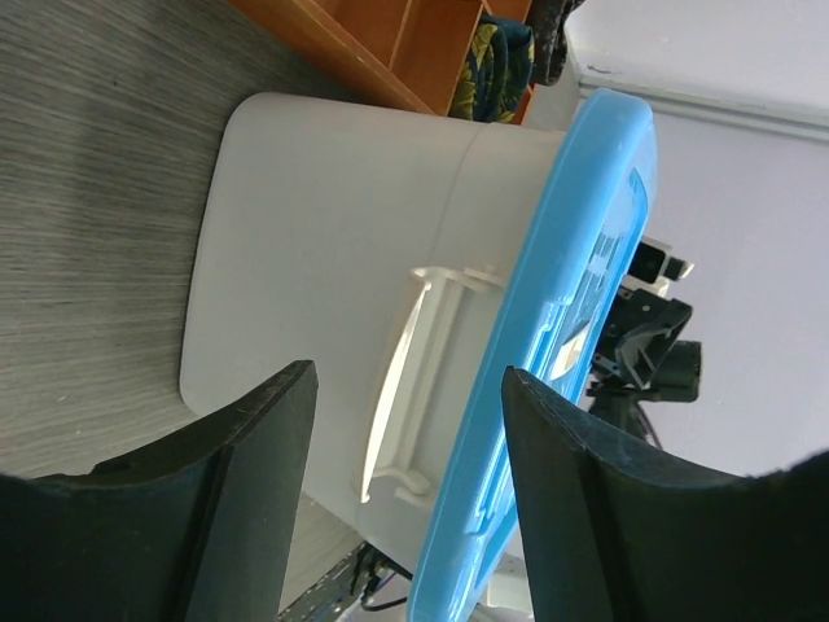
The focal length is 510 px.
From the camera's view, to sweep the lid at (597, 197) away from the gripper, do you sweep to the left?
No
If the gripper's shell got scuffed by the lid at (597, 197), which side, right or left in the camera's view, would the scuff least likely be on?
Left
Would turning the camera right reduce the error in centring the dark patterned cloth at (548, 70)?
Yes
To get the dark patterned cloth at (548, 70) out of the picture by the longest sideways route, do I slide it left or right?
Left
